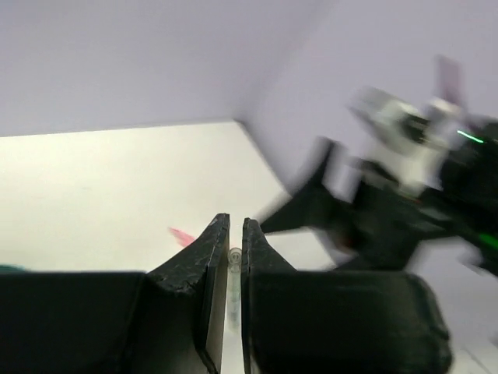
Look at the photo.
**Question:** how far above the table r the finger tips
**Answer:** 17.6 inches

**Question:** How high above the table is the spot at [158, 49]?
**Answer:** 8.6 inches

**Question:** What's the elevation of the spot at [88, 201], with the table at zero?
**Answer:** 0.0 inches

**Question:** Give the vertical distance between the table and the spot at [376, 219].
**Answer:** 17.2 inches

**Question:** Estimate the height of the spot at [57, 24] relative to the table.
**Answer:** 9.4 inches

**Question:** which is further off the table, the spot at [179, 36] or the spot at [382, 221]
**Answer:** The spot at [382, 221]

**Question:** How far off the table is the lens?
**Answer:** 21.9 inches

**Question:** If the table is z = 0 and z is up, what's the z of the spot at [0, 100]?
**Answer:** 3.3 inches

